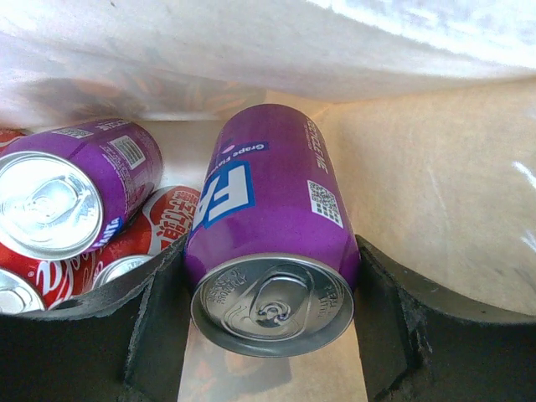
1. Ignore everything else; how wide is the purple aluminium drink can located at <272, 253>? Report lengths in centimeters.
About 5.7 cm.
2. Before I go further, how long is the purple aluminium drink can located at <272, 253>? Report lengths in centimeters.
About 11.3 cm.
3. What's the range from the camera to the red cola can located at <164, 218>? Report lengths in centimeters.
About 19.5 cm.
